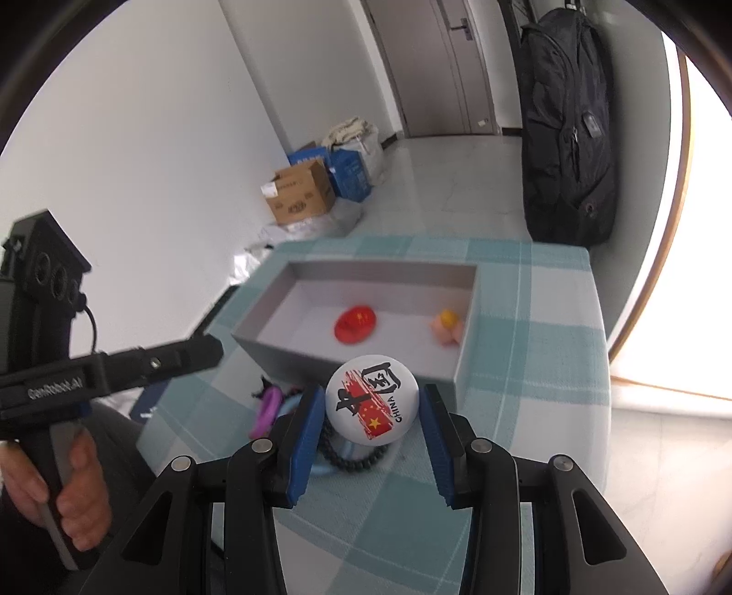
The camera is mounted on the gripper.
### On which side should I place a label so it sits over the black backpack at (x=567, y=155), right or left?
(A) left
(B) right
B

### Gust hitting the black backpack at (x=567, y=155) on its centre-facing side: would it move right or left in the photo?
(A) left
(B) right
B

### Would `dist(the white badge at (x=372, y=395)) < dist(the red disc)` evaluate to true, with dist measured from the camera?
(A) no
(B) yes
B

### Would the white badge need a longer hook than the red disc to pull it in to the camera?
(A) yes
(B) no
B

